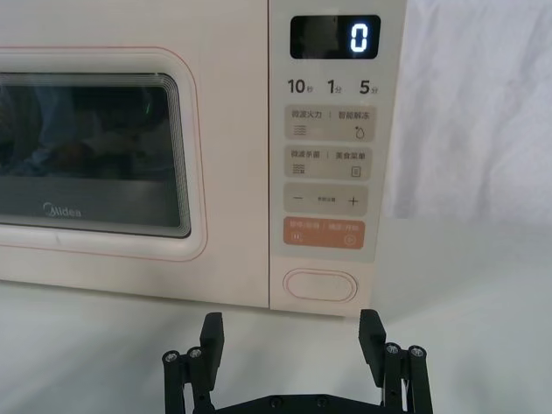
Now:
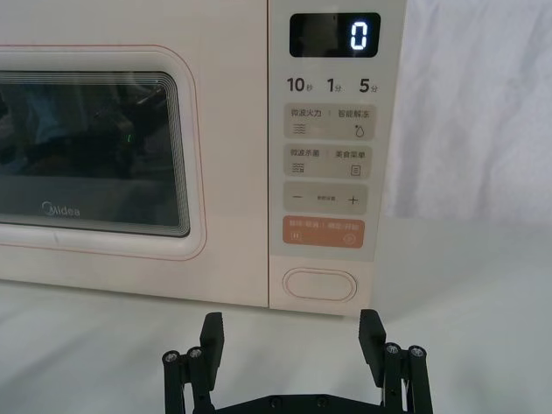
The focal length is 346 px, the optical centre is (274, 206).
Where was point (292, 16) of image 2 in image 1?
[293, 18]
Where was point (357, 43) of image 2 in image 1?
[357, 45]
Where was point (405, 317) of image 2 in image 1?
[405, 317]
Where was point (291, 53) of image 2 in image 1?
[292, 55]
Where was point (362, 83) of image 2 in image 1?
[362, 85]
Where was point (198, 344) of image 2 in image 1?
[198, 344]
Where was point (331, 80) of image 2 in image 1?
[331, 81]
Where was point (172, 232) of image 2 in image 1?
[173, 233]
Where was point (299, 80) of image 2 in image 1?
[300, 82]
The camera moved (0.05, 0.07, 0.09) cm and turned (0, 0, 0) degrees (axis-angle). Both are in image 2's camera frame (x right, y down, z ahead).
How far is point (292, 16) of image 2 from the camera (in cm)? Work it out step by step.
Match in image 1: (293, 18)
Lens distortion: small
Corrected for the turn = (293, 18) rotated by (0, 0, 0) degrees = (293, 18)
Parallax in y = 18 - 16 = 2 px, too small to triangulate
Depth ≈ 20.1 cm
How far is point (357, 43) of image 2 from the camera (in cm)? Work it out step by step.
Match in image 1: (357, 45)
Lens distortion: small
Corrected for the turn = (357, 45) rotated by (0, 0, 0) degrees = (357, 45)
Parallax in y = 45 - 43 = 2 px, too small to triangulate
Depth ≈ 20.1 cm
